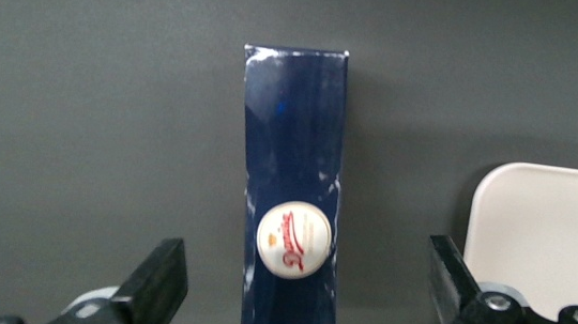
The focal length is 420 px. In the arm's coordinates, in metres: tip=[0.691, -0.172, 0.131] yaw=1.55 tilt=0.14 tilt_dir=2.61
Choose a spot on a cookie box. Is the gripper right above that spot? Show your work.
Cookie box: at (295, 205)
Spot straight below the gripper: (302, 226)
Gap right in the picture ≈ -0.003 m
Gap up in the picture ≈ 0.008 m
Picture right, in the arm's axes = (cos(yaw), sin(yaw)) = (cos(1.55), sin(1.55)) = (0.021, 1.000)
Picture up, in the arm's axes = (-sin(yaw), cos(yaw)) = (-1.000, 0.021)
Move = gap right * picture right + gap up * picture up = -0.003 * (0.021, 1.000) + 0.008 * (-1.000, 0.021) = (-0.008, -0.003) m
Goal = tip + move = (0.691, -0.172) + (-0.008, -0.003) = (0.683, -0.175) m
Distance to move = sqrt((-0.008)^2 + (-0.003)^2) = 0.009 m
Lined up (within 0.02 m)? 0.009 < 0.02, so yes
